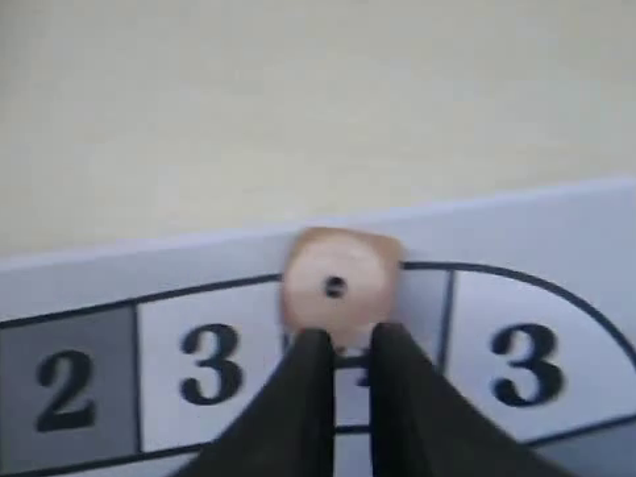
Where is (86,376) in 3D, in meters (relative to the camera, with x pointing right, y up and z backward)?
(-0.071, -0.042, -0.201)

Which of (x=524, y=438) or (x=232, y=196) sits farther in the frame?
(x=232, y=196)

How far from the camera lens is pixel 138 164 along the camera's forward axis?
0.206 meters

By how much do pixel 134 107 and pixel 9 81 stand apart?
45mm

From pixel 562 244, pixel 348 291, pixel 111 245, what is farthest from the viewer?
pixel 111 245

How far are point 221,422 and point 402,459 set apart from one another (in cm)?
12.3

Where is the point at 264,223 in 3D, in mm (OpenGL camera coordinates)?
(-16, 5, -198)

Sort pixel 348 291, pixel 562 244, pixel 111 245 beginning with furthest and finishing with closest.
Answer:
pixel 111 245, pixel 562 244, pixel 348 291

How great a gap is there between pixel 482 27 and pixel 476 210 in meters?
0.056

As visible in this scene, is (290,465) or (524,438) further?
(524,438)

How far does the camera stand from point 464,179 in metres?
0.190

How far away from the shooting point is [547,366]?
180 millimetres

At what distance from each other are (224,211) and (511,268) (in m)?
0.087

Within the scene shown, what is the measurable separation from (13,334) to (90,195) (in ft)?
0.161

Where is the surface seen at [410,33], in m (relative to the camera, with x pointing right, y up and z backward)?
(0.028, 0.063, -0.197)

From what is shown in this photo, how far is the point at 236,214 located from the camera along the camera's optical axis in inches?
7.85

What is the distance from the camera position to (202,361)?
19.6 cm

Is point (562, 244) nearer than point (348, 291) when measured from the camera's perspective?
No

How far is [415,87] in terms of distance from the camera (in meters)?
0.195

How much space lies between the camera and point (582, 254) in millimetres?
181

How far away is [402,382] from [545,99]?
0.126 metres

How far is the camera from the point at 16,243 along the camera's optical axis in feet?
0.687

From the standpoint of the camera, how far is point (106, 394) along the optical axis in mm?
200
